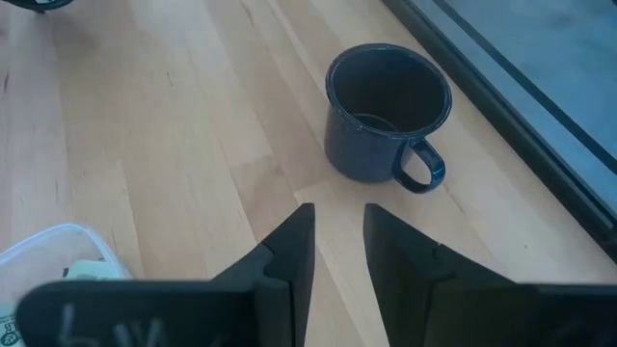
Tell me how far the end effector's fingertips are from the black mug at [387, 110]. roughly 240mm
